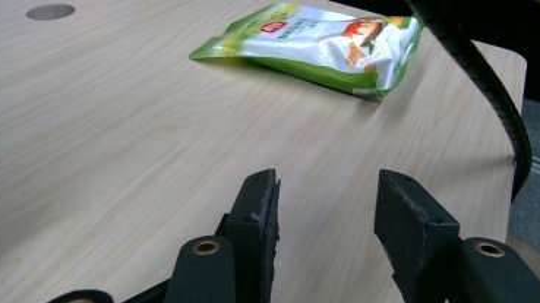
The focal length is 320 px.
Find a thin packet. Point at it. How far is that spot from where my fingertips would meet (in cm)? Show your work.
Where the fingertips would meet: pixel (327, 196), depth ~ 11.4 cm
Thin packet: pixel (349, 53), depth ~ 27.7 cm
Ahead = object depth - fingertip depth = 27.7 - 11.4 = 16.3 cm
Right of the fingertips ~ 3.3 cm
Down from the fingertips ~ -11.5 cm
Total distance = sqrt(ahead**2 + right**2 + down**2) = sqrt(16.3**2 + 3.3**2 + (-11.5)**2) = 20.2 cm
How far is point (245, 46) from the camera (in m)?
0.30
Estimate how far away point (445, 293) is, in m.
0.08
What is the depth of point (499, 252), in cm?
6.9
